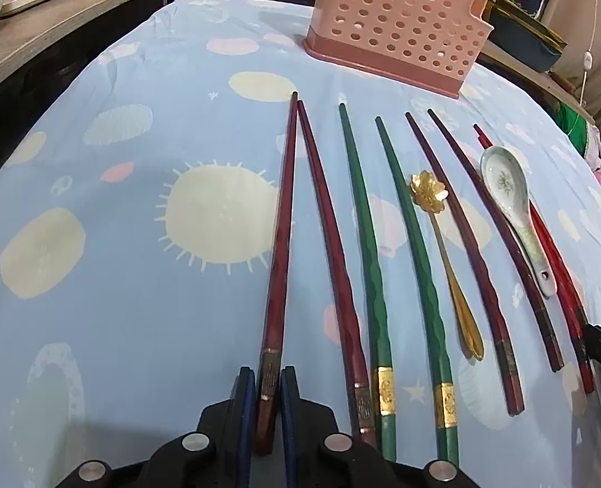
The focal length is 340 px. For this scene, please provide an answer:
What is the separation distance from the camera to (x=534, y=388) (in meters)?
0.14

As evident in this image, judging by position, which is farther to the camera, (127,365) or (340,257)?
(340,257)

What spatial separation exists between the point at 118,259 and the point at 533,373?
8.86 inches

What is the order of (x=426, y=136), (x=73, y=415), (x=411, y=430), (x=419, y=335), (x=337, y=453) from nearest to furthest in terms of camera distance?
1. (x=337, y=453)
2. (x=73, y=415)
3. (x=411, y=430)
4. (x=419, y=335)
5. (x=426, y=136)

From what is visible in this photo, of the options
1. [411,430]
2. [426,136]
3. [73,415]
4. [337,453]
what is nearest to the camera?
[337,453]

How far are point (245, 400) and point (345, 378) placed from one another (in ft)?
0.17

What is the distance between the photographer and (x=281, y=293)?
0.14 m

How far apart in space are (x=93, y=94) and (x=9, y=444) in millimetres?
244

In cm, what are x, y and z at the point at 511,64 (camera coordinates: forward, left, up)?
(61.3, -50.8, 44.2)

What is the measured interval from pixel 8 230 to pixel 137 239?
0.08 m

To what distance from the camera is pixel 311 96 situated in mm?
253

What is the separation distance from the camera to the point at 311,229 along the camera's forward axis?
16.9cm

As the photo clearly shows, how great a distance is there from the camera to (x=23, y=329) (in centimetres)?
10.7

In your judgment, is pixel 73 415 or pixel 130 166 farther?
pixel 130 166

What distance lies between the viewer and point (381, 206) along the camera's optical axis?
0.19 meters

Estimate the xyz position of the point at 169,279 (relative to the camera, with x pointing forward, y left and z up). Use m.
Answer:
(0.137, 0.056, -0.015)

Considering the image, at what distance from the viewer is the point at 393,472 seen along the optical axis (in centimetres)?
6.3

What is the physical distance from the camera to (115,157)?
0.571 feet

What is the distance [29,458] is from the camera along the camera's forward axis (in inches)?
3.03

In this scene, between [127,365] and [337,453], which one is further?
[127,365]

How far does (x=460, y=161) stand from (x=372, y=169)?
94 millimetres

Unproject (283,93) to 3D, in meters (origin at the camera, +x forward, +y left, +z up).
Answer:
(0.248, 0.011, 0.119)

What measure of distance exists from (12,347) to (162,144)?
13.9 cm
